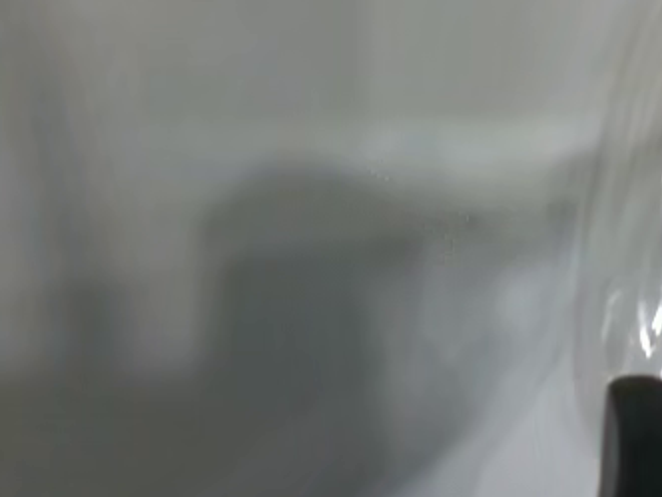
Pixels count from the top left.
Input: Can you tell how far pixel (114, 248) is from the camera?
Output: 0.083m
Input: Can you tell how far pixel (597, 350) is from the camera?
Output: 0.162m
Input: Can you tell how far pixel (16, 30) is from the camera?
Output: 0.072m
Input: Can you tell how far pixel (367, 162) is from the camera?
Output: 0.103m
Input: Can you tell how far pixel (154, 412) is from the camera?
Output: 0.093m
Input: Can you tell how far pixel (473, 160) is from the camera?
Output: 0.119m
